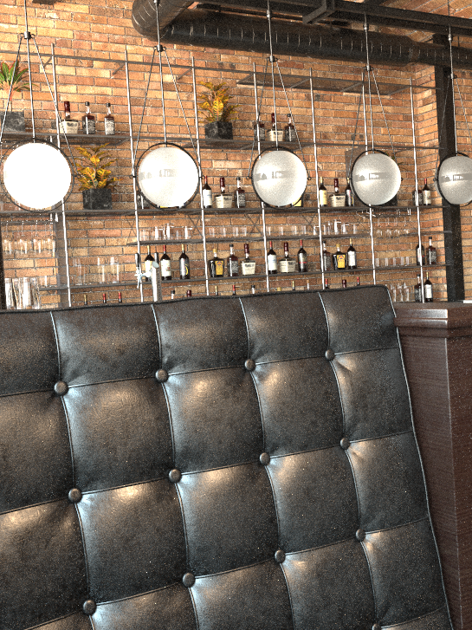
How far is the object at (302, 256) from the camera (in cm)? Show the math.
Endpoints: (301, 239), (301, 272)
True size ≈ 29.3 cm
Size in the image = 272 - 239 = 33 px
Focal length ≈ 770 px
Depth = focal length × true size / size in the image = 770 × 29.3 / 33 = 683.7 cm
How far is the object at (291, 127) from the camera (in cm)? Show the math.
Endpoints: (288, 113), (291, 142)
True size ≈ 26.1 cm
Size in the image = √((291 - 288)² + (142 - 113)²) = 29 px
Depth = focal length × true size / size in the image = 770 × 26.1 / 29 = 693.0 cm
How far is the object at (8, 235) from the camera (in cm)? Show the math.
Endpoints: (8, 219), (10, 255)
True size ≈ 26.3 cm
Size in the image = √((10 - 8)² + (255 - 219)²) = 36 px
Depth = focal length × true size / size in the image = 770 × 26.3 / 36 = 562.5 cm
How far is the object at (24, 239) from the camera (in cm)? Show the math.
Endpoints: (24, 219), (25, 254)
True size ≈ 25.9 cm
Size in the image = √((25 - 24)² + (254 - 219)²) = 35 px
Depth = focal length × true size / size in the image = 770 × 25.9 / 35 = 569.8 cm
